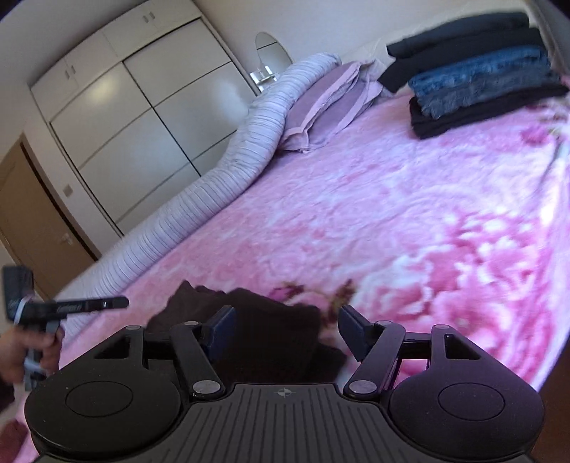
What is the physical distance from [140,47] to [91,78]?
1.670 ft

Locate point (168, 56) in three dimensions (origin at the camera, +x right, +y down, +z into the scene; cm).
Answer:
(-102.3, -164.1, 167.1)

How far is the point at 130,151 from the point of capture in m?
1.796

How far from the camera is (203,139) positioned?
6.600ft

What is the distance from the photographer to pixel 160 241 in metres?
0.765

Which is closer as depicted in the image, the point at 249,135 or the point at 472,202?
the point at 472,202

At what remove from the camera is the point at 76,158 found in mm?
1584

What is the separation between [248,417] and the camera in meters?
0.046

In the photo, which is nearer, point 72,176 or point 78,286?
point 78,286

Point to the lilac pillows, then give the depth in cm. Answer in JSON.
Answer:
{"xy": [328, 103], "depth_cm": 80.3}

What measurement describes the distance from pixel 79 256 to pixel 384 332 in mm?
2282

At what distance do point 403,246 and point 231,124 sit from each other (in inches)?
86.28

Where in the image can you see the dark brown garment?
[271,321]

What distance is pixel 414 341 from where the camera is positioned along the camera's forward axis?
0.081 metres

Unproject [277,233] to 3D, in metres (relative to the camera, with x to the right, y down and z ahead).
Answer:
(-0.017, -0.023, 0.442)

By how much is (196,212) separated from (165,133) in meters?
1.552

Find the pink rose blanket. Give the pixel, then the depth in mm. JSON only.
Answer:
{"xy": [356, 214], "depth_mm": 339}

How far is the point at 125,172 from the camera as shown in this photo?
71.68 inches

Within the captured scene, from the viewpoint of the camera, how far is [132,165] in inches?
72.17

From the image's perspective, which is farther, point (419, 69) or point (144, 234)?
point (144, 234)
